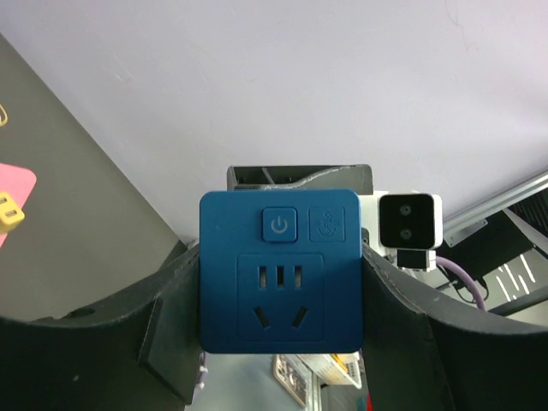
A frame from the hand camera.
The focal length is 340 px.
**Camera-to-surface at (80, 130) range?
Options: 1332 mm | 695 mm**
695 mm

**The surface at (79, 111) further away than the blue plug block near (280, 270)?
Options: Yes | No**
Yes

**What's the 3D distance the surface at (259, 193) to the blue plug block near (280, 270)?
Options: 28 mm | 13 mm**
28 mm

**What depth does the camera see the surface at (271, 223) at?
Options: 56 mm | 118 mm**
118 mm

